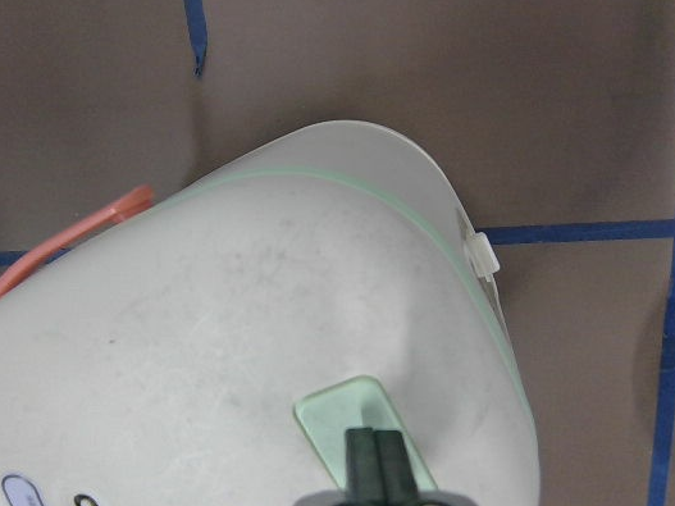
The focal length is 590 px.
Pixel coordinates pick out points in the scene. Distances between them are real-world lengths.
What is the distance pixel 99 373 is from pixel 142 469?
0.107ft

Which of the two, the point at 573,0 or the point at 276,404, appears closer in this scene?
the point at 276,404

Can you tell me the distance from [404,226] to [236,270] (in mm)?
46

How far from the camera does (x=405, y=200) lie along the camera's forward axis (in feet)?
0.576

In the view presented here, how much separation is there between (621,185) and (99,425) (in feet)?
0.869

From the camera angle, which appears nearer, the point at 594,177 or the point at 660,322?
the point at 594,177

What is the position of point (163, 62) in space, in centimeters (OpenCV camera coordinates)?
(-9.5, -10.4, 32.0)

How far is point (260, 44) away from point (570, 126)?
16.4cm

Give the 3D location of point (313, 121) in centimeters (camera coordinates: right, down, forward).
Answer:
(-1.3, -7.1, 31.7)

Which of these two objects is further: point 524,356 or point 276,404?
point 524,356

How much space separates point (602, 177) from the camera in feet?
0.993

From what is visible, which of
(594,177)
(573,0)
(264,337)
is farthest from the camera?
(594,177)

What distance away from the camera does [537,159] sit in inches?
12.01

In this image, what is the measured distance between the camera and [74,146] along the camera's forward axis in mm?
347

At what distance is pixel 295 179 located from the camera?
0.159 meters

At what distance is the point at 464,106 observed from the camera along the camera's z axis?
302 mm

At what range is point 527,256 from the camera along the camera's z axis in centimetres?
32.4

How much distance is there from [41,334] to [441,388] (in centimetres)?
11.4

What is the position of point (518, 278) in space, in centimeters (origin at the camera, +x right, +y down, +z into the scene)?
(10.0, 1.4, 33.0)

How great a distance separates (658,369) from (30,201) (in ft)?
1.265

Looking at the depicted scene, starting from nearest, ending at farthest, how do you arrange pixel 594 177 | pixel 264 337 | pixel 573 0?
1. pixel 264 337
2. pixel 573 0
3. pixel 594 177

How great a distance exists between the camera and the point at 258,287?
0.153 m

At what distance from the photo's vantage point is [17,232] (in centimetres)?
37.5
